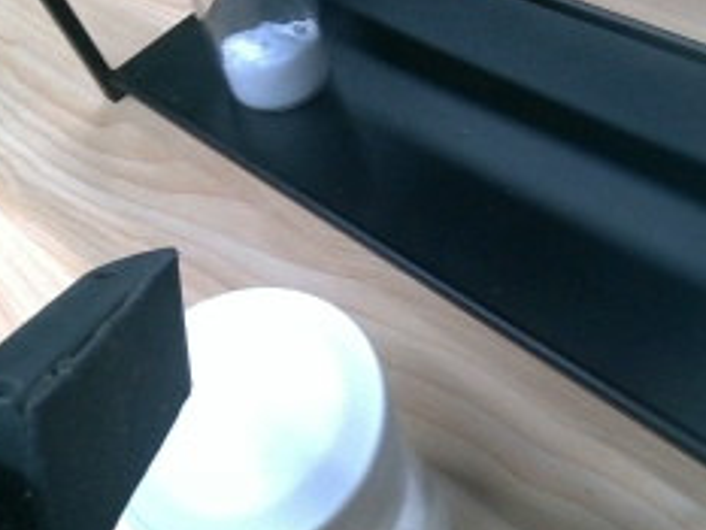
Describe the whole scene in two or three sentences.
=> A light wood-grain surface holds a long black shelf or tray, with a clear container of white contents standing on it. In the foreground is a smooth white rounded object, with a dark gripper finger reaching in from the left edge. The view is slightly blurry and looks down at an angle.
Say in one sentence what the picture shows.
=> The picture shows a dark gripper finger next to a white rounded object on a wood-grain surface, with a black shelf or tray holding a clear container of white material behind it.
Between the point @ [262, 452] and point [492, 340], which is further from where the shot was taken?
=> Point [492, 340].
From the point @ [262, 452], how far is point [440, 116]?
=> Roughly 25.8 cm.
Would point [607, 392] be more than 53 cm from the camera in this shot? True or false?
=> False.
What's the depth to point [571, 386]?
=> Roughly 27.1 cm.
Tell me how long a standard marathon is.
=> About 42.2 kilometres (26.2 miles).
